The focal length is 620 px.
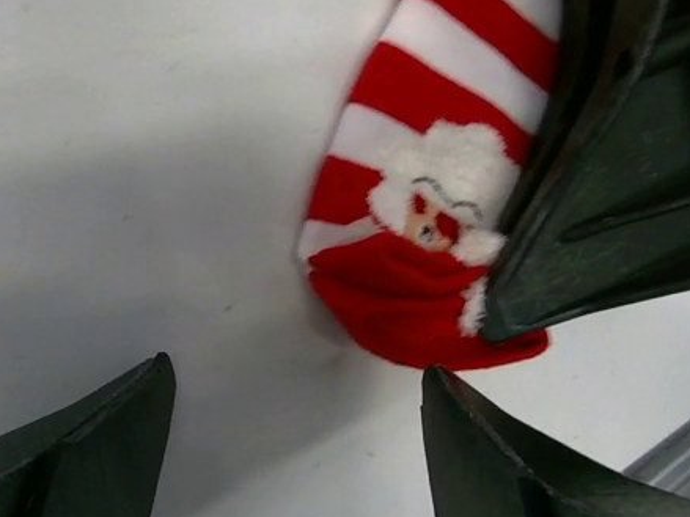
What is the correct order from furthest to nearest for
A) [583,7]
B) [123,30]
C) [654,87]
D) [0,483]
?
[583,7] → [654,87] → [123,30] → [0,483]

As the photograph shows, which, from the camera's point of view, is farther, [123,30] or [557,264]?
[557,264]

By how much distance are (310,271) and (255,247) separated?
0.053 feet

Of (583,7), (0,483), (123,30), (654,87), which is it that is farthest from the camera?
(583,7)

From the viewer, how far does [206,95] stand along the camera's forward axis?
0.492ft

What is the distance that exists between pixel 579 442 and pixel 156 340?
0.623ft

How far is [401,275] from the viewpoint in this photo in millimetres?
160

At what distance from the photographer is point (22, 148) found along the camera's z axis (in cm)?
12.8

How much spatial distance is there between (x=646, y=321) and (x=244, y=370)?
0.197 m

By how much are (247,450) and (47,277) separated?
0.071 meters

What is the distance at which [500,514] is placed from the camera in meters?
0.083

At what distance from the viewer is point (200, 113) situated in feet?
0.491

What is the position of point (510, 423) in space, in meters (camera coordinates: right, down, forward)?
(0.028, 0.028, 0.104)

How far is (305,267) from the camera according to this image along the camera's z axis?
0.169 m

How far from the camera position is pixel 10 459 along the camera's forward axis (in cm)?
8.1

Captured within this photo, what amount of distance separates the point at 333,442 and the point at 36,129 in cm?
11.7

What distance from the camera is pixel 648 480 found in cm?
29.2

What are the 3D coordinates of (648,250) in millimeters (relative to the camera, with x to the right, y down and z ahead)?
(83, -2, 171)

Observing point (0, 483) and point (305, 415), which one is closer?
point (0, 483)

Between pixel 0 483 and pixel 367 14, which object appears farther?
pixel 367 14

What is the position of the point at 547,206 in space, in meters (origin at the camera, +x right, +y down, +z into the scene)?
(0.054, -0.014, 0.167)

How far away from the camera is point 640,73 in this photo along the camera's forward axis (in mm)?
154

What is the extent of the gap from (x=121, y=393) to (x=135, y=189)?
51mm
